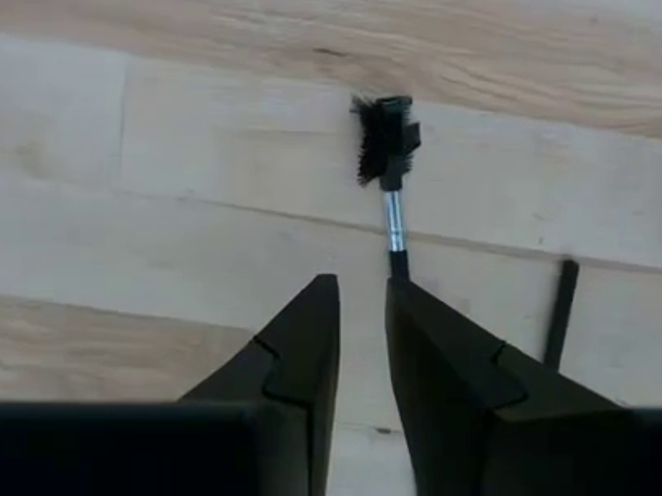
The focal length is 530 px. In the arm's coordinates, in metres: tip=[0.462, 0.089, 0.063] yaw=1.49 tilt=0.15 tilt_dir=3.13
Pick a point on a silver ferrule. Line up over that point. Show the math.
Silver ferrule: pixel (395, 209)
Where the gripper would land: (348, 219)
Gap right in the picture ≈ 0.016 m
Gap up in the picture ≈ 0.003 m
Picture right, in the arm's axes = (cos(yaw), sin(yaw)) = (cos(1.49), sin(1.49)) = (0.081, 0.997)
Picture up, in the arm's axes = (-sin(yaw), cos(yaw)) = (-0.997, 0.081)
Move = gap right × picture right + gap up × picture up = 0.016 × (0.081, 0.997) + 0.003 × (-0.997, 0.081) = (-0.002, 0.016) m
New position = tip + move = (0.462, 0.089) + (-0.002, 0.016) = (0.460, 0.105) m
Distance to move = √((-0.002)² + 0.016²) = 0.016 m
Lined up before the move (within 0.02 m)? 0.016 < 0.02, so yes
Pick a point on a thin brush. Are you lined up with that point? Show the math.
Thin brush: pixel (390, 140)
Where the gripper would land: (348, 219)
Gap right in the picture ≈ 0.014 m
Gap up in the picture ≈ 0.027 m
Picture right, in the arm's axes = (cos(yaw), sin(yaw)) = (cos(1.49), sin(1.49)) = (0.081, 0.997)
Picture up, in the arm's axes = (-sin(yaw), cos(yaw)) = (-0.997, 0.081)
Move = gap right × picture right + gap up × picture up = 0.014 × (0.081, 0.997) + 0.027 × (-0.997, 0.081) = (-0.026, 0.016) m
New position = tip + move = (0.462, 0.089) + (-0.026, 0.016) = (0.436, 0.105) m
Distance to move = √((-0.026)² + 0.016²) = 0.031 m
Lined up (within 0.02 m)? 0.031 ≥ 0.02, so no
